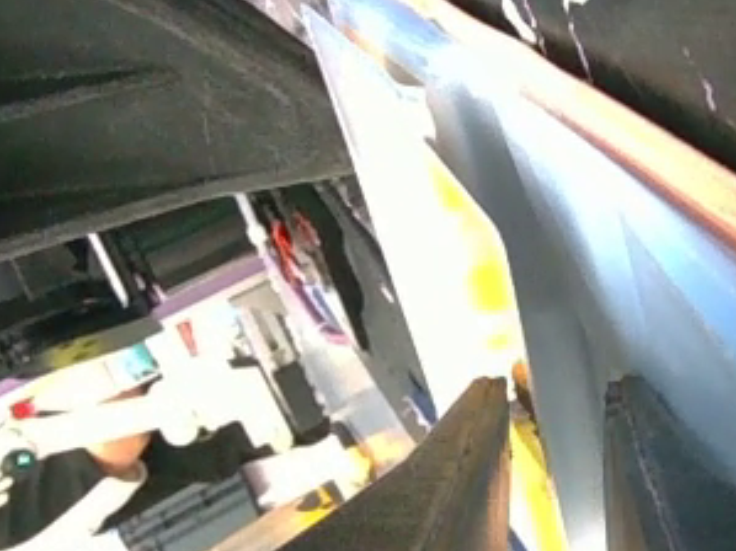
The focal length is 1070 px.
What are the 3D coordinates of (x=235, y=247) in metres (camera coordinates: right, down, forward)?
(-0.054, -0.012, 0.473)

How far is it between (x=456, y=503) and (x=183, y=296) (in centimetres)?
38.1

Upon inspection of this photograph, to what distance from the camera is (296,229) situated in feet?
1.46

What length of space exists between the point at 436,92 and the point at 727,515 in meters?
0.08

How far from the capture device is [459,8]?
5.74 inches

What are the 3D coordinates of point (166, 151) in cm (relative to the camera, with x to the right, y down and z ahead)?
(-3.3, -2.1, 18.9)

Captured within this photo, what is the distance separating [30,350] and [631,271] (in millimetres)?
357

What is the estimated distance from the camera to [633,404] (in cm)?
12.2

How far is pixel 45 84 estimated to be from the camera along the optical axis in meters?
0.17

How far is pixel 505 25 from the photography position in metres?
0.14

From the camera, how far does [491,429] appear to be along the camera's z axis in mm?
119

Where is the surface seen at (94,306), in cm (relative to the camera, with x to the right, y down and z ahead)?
(-10.3, 1.2, 44.1)

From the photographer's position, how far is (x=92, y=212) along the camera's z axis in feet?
0.61

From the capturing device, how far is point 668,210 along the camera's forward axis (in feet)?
0.32

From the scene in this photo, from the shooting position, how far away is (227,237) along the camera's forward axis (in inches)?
18.55
